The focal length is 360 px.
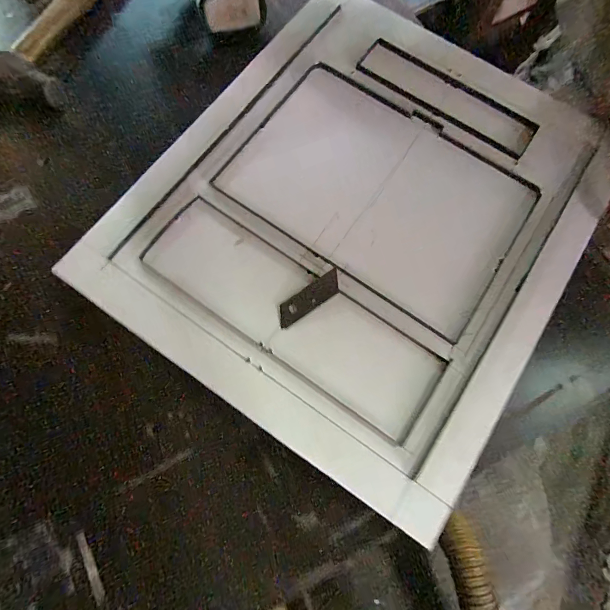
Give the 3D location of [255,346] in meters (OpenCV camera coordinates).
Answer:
(-0.034, 0.029, 0.251)

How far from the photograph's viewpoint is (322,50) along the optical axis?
321mm

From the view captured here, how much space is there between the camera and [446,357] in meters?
0.251

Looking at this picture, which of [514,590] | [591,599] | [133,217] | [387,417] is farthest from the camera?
[591,599]

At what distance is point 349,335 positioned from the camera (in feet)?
0.833

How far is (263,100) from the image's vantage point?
29.9cm

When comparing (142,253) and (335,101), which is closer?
(142,253)

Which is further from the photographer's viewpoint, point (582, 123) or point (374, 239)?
point (582, 123)

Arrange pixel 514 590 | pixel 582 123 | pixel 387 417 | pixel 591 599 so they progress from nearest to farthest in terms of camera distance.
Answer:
pixel 387 417 → pixel 582 123 → pixel 514 590 → pixel 591 599

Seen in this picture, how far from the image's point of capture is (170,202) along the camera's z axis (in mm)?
275

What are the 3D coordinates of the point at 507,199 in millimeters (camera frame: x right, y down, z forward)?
(163, -84, 285)

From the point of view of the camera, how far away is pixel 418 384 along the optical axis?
24.6 cm

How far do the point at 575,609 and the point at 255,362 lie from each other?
1.109 m

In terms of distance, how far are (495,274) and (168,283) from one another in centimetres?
24.3

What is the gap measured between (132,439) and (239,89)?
1.221 ft

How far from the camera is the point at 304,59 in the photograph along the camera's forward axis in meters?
0.314

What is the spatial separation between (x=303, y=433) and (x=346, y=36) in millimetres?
344

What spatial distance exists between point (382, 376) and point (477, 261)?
4.56 inches

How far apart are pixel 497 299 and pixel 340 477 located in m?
0.169

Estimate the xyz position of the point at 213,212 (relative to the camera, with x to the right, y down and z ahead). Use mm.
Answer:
(-70, -71, 275)

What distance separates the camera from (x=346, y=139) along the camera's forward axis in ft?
0.982

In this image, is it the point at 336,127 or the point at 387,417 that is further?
the point at 336,127

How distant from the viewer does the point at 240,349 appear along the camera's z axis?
25.0cm
